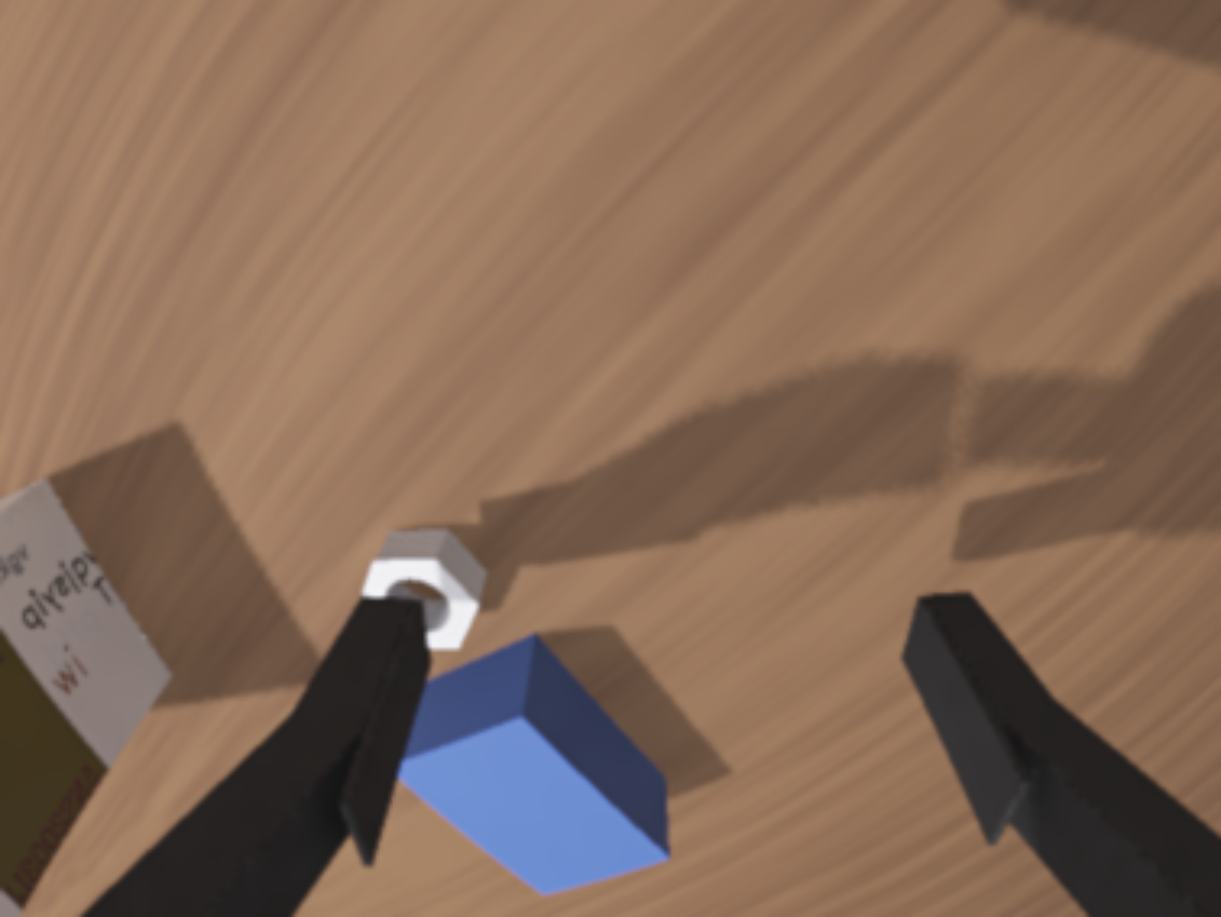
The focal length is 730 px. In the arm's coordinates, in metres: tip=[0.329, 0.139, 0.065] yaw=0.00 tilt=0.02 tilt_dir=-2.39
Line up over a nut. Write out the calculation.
Nut: at (438, 565)
Where the gripper would land: (667, 552)
Offset right in the image ≈ -0.039 m
Offset up in the image ≈ 0.003 m
Image right, in the arm's axes = (cos(yaw), sin(yaw)) = (cos(0.00), sin(0.00)) = (1.000, 0.000)
Image up, in the arm's axes = (-sin(yaw), cos(yaw)) = (0.000, 1.000)
Move = offset right * image right + offset up * image up = -0.039 * (1.000, 0.000) + 0.003 * (0.000, 1.000) = (-0.039, 0.003) m
Goal = tip + move = (0.329, 0.139) + (-0.039, 0.003) = (0.290, 0.142) m
Distance to move = sqrt((-0.039)^2 + 0.003^2) = 0.039 m
Lined up already (within 0.02 m)? 0.039 >= 0.02, so no
